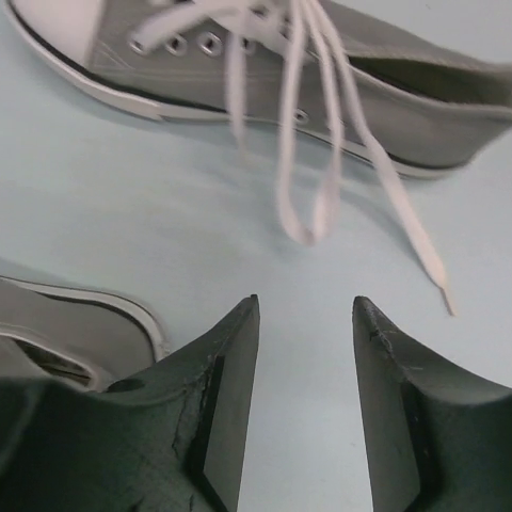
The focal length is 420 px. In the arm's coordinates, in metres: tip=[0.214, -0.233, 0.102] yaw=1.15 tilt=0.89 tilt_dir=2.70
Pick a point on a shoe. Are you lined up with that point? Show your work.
Shoe: pixel (240, 61)
Where the gripper would land, going straight down: (301, 290)
Error right in the picture ~ -0.028 m
Error up in the picture ~ 0.106 m
Picture right, in the arm's axes = (cos(yaw), sin(yaw)) = (cos(1.15), sin(1.15)) = (0.408, 0.913)
Picture up, in the arm's axes = (-sin(yaw), cos(yaw)) = (-0.913, 0.408)
Move = error right * picture right + error up * picture up = -0.028 * (0.408, 0.913) + 0.106 * (-0.913, 0.408) = (-0.108, 0.018) m
Goal = tip + move = (0.214, -0.233) + (-0.108, 0.018) = (0.106, -0.215) m
Length of the move = sqrt((-0.108)**2 + 0.018**2) = 0.109 m
Lined up (within 0.02 m)? 0.109 >= 0.02, so no
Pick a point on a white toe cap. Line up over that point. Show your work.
White toe cap: pixel (67, 24)
Where the gripper would land, going straight down: (301, 290)
Error right in the picture ~ -0.108 m
Error up in the picture ~ 0.127 m
Picture right, in the arm's axes = (cos(yaw), sin(yaw)) = (cos(1.15), sin(1.15)) = (0.408, 0.913)
Picture up, in the arm's axes = (-sin(yaw), cos(yaw)) = (-0.913, 0.408)
Move = error right * picture right + error up * picture up = -0.108 * (0.408, 0.913) + 0.127 * (-0.913, 0.408) = (-0.160, -0.047) m
Goal = tip + move = (0.214, -0.233) + (-0.160, -0.047) = (0.054, -0.280) m
Length of the move = sqrt((-0.160)**2 + (-0.047)**2) = 0.167 m
Lined up already (within 0.02 m)? 0.167 >= 0.02, so no
